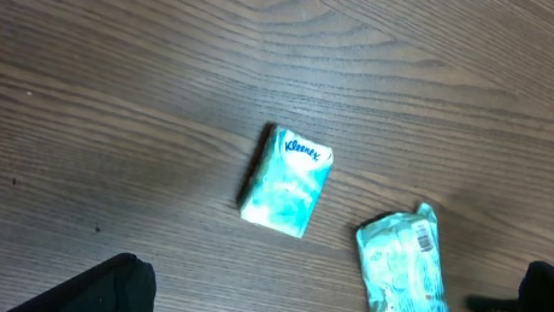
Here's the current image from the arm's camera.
Determine the physical width of the small teal pack located at (281, 198). Tell me briefly.
About 5.1 cm.
Of the barcode located at (420, 228) and the small teal pack located at (281, 198), which one is farther from the camera? Tell me briefly.
The farther one is the barcode.
The small teal pack located at (281, 198), length end to end? Tell me briefly.
I make the small teal pack located at (281, 198) about 7.2 cm.
